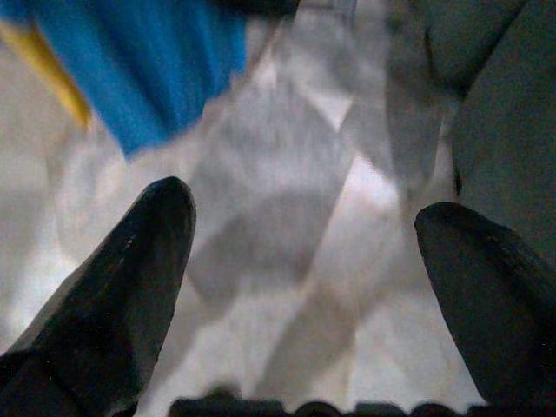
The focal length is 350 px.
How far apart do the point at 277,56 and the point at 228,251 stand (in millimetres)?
517

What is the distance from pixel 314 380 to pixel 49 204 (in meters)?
0.620

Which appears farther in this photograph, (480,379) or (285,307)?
(285,307)

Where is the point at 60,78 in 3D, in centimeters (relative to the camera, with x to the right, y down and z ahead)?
(-31.5, -18.2, 51.1)

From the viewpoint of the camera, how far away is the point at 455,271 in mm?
86

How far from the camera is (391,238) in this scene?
0.733 metres

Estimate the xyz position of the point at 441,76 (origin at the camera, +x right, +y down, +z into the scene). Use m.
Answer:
(0.369, -0.284, 0.786)

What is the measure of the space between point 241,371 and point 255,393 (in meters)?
0.044

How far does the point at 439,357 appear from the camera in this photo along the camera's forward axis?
65.3 cm

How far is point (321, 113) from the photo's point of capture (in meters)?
0.836

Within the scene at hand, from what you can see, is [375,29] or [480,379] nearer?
[480,379]

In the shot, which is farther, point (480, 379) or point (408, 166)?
point (408, 166)

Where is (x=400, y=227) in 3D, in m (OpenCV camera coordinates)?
(0.260, 0.049, 0.743)

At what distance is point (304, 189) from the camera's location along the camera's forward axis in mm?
759

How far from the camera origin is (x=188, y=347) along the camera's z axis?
0.627 m

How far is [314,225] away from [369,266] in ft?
0.449

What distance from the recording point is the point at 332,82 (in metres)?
0.874

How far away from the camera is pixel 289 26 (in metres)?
0.931

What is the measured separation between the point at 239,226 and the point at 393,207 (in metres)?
0.333

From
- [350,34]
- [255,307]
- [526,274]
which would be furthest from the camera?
[350,34]

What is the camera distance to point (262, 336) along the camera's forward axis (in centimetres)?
64.4

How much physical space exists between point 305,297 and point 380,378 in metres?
0.194

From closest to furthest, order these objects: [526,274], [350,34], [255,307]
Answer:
[526,274], [255,307], [350,34]
